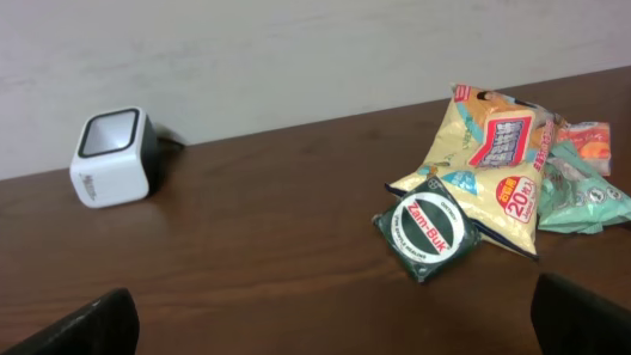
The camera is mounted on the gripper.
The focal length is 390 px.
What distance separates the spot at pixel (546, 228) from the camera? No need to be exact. 13 in
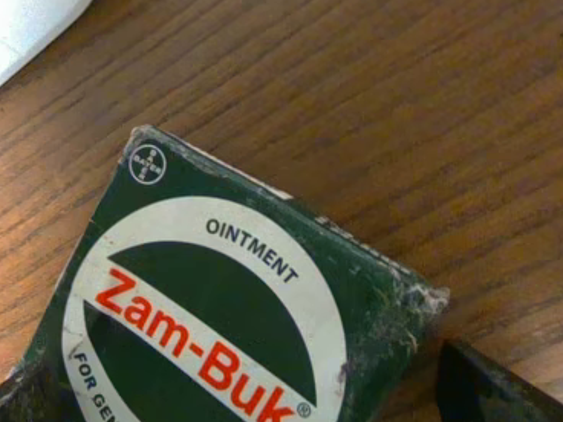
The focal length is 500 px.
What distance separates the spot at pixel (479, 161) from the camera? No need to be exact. 4 in
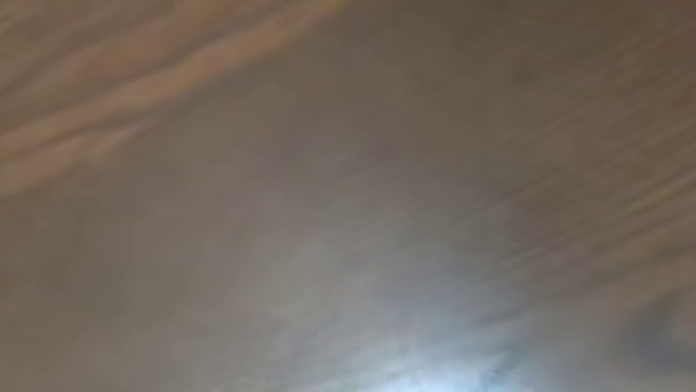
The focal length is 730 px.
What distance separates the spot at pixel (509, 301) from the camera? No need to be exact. 14 in
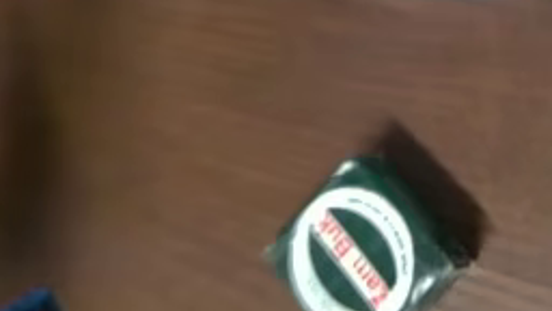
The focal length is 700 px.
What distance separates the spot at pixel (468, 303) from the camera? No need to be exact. 11 in
